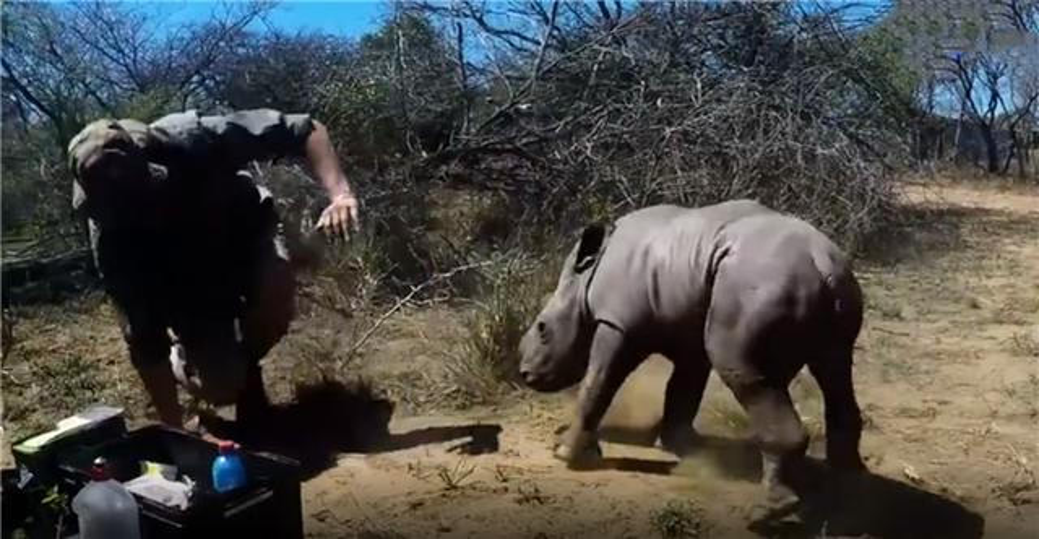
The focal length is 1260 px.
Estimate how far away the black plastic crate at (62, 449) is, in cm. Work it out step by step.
Opposite edges: (18, 466), (125, 416)
True size ≈ 34.9 cm
Size in pixels = √((125 − 18)² + (466 − 416)²) = 118 px
Distance = focal length × true size / size in pixels = 1260 × 34.9 / 118 = 372.7 cm
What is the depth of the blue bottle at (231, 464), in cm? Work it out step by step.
Opposite edges: (229, 441), (229, 492)
True size ≈ 14.4 cm
Size in pixels = 492 − 441 = 51 px
Distance = focal length × true size / size in pixels = 1260 × 14.4 / 51 = 355.8 cm
